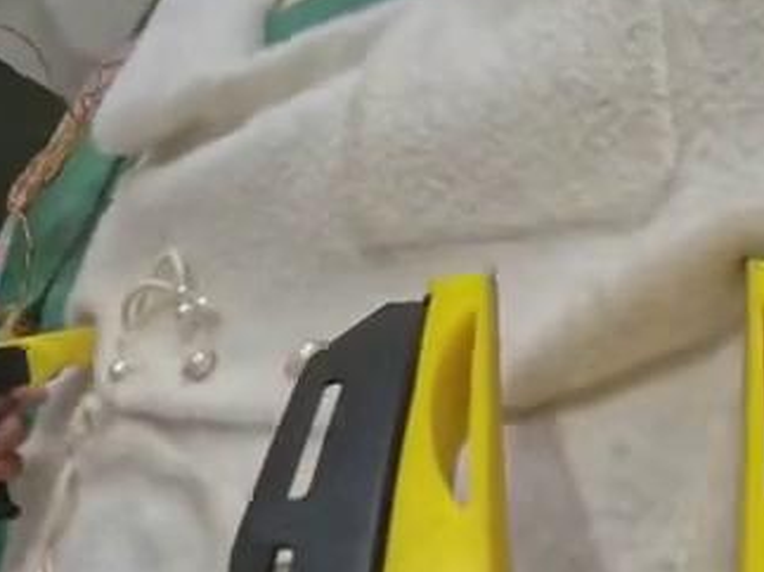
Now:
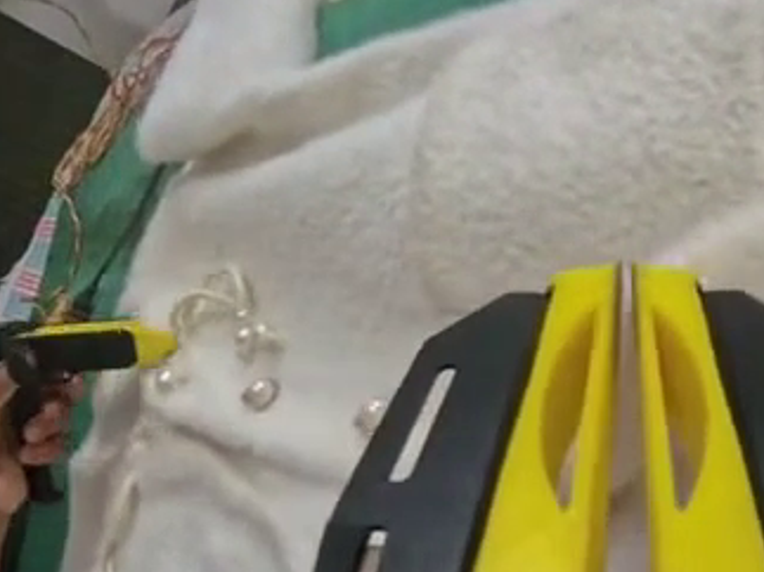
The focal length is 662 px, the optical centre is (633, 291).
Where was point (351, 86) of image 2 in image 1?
[294, 66]
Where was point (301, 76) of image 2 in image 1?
[248, 63]
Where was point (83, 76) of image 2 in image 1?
[42, 103]
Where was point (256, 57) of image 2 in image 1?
[207, 49]
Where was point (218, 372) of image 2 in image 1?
[161, 353]
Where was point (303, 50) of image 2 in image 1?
[252, 44]
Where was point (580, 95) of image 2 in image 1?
[500, 47]
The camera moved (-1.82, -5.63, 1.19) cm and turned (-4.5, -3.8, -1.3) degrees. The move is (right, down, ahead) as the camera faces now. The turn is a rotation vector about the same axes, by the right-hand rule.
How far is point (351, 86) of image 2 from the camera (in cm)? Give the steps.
Same point in image 1: (294, 66)
Lens distortion: too large to triangulate
Depth by eye: about 37.3 cm
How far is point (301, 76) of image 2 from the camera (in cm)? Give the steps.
Same point in image 1: (248, 63)
Lens distortion: too large to triangulate
Depth by eye: about 39.8 cm
